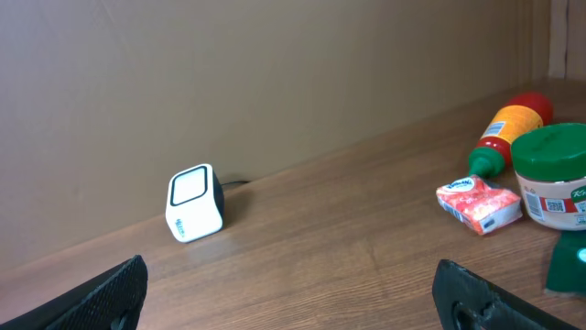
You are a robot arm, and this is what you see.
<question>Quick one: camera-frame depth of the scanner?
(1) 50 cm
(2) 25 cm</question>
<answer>1</answer>
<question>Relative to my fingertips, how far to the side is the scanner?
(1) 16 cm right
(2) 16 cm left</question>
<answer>2</answer>
